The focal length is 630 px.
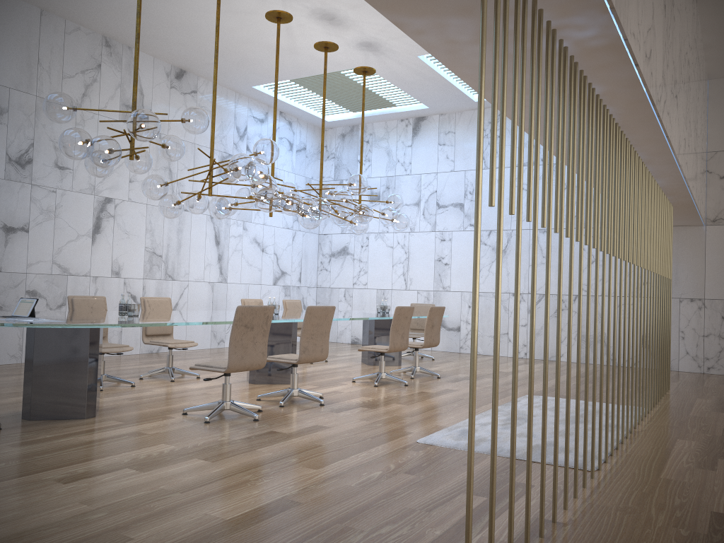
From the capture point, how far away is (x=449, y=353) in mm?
12515

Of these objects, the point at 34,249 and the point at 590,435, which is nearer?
the point at 590,435

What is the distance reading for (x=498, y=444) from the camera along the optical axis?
15.7 ft

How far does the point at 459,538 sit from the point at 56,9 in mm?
9096

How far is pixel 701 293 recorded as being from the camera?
418 inches

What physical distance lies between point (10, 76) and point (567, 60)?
26.3 feet

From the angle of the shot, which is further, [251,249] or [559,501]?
[251,249]

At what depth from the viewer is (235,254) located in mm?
12350

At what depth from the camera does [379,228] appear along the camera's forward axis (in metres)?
13.9

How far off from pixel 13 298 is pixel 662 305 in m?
8.45

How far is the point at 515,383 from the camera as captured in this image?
2.59 m

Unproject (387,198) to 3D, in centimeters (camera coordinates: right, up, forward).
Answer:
(41, 115, 989)

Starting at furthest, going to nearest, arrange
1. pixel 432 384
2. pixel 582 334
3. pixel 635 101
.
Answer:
pixel 582 334 > pixel 432 384 > pixel 635 101

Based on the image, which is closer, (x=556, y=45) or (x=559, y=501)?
(x=556, y=45)

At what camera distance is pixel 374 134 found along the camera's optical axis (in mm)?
14110

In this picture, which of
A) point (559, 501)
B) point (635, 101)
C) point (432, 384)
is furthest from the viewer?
point (432, 384)

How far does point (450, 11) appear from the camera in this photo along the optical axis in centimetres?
302

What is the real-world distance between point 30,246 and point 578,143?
7858 millimetres

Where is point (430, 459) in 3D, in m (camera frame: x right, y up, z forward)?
(0.47, -1.30, 4.32)

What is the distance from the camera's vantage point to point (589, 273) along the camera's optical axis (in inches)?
151

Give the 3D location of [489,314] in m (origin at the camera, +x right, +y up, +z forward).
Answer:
(2.55, -0.87, 12.52)

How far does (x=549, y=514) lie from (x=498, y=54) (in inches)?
92.6

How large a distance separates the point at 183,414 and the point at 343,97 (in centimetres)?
875
